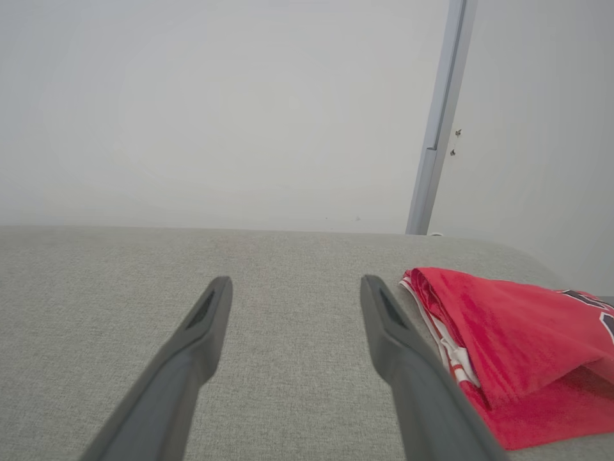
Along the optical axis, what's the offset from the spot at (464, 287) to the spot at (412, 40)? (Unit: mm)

Approx. 258 millimetres.

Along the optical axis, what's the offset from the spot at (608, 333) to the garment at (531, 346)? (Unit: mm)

Approx. -34 millimetres.

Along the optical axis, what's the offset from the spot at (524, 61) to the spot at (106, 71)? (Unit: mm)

Approx. -87 millimetres.

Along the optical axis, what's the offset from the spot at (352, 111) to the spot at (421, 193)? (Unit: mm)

Approx. 116 millimetres.

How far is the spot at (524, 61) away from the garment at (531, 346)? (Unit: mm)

Approx. 611 millimetres.

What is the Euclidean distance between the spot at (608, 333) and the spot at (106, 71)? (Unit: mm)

Approx. 739 millimetres.

